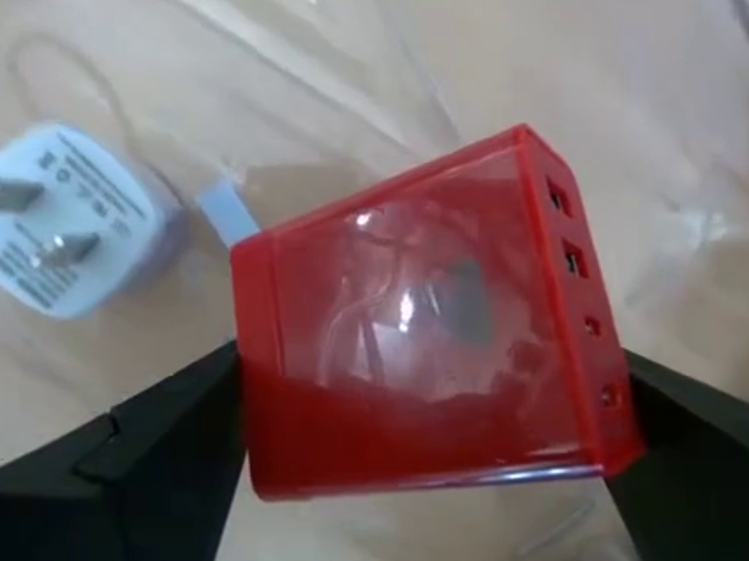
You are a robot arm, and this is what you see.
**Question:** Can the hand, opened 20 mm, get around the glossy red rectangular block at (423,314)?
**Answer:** no

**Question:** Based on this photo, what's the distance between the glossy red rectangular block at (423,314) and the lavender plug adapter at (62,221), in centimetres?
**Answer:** roughly 6.6 cm

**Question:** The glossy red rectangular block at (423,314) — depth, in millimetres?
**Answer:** roughly 80 mm

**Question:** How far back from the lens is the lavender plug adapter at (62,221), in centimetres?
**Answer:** roughly 10.0 cm

